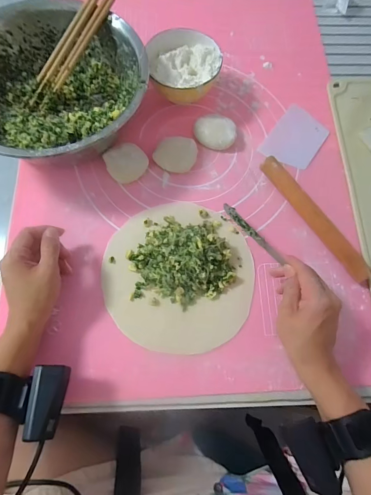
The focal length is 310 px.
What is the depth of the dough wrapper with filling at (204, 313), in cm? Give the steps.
Edges: (101, 278), (255, 278)
Physical size ≈ 20.1 cm
Size in the image = 255 - 101 = 154 px
Distance from the camera = focal length · physical size / size in the image = 310 · 20.1 / 154 = 40.5 cm
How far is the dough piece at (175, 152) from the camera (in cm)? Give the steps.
Edges: (152, 155), (197, 154)
Physical size ≈ 6.8 cm
Size in the image = √((197 - 152)² + (155 - 154)²) = 45 px
Distance from the camera = focal length · physical size / size in the image = 310 · 6.8 / 45 = 46.8 cm
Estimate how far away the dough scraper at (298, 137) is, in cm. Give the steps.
Edges: (311, 116), (279, 162)
Physical size ≈ 9.0 cm
Size in the image = √((311 - 279)² + (162 - 116)²) = 56 px
Distance from the camera = focal length · physical size / size in the image = 310 · 9.0 / 56 = 49.8 cm
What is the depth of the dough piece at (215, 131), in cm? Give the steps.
Edges: (193, 132), (237, 132)
Physical size ≈ 6.7 cm
Size in the image = 237 - 193 = 44 px
Distance from the camera = focal length · physical size / size in the image = 310 · 6.7 / 44 = 47.2 cm
